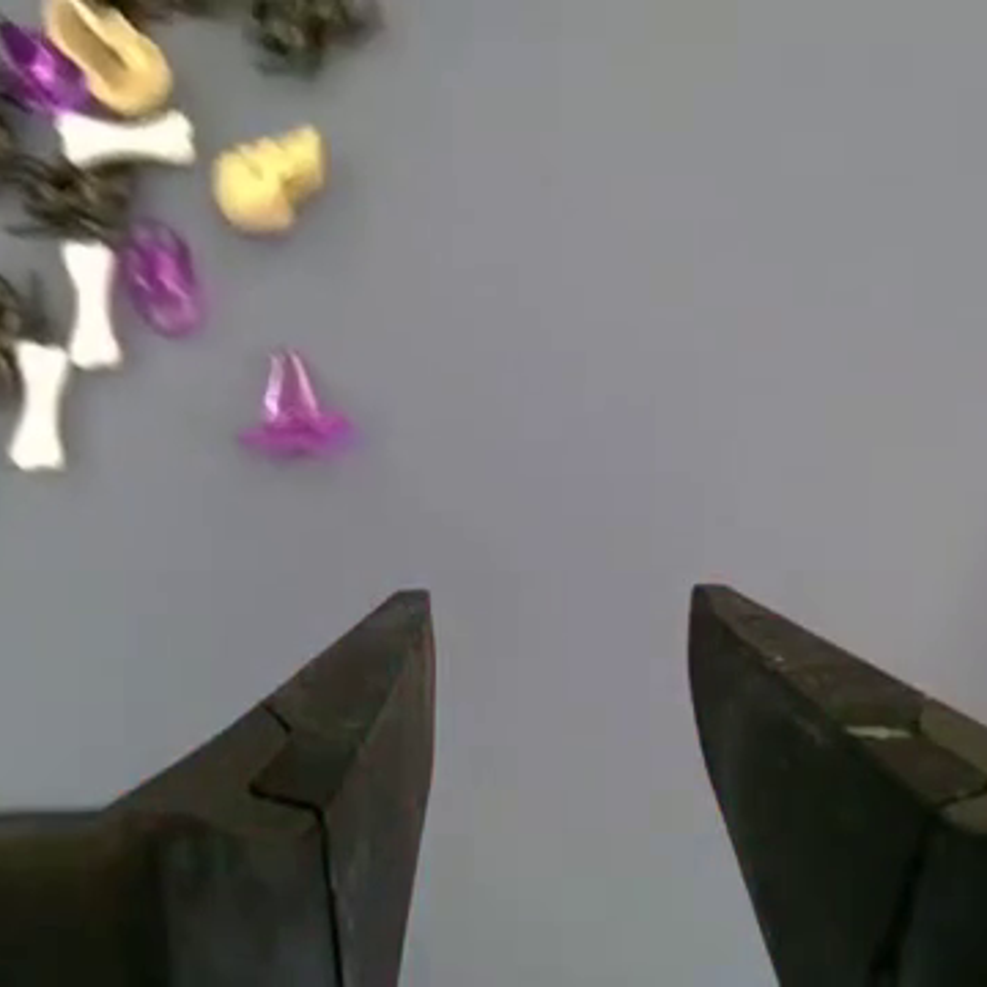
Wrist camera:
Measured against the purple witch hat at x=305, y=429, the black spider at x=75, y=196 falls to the left in the image.
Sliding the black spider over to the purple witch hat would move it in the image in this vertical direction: down.
